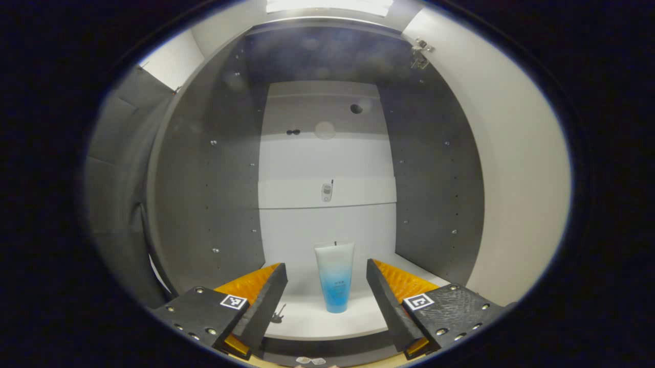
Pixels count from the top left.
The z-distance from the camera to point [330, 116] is 10 inches.
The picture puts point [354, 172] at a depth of 9 inches.
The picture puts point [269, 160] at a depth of 9 inches.
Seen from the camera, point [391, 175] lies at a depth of 10 inches.
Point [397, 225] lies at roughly 9 inches from the camera.
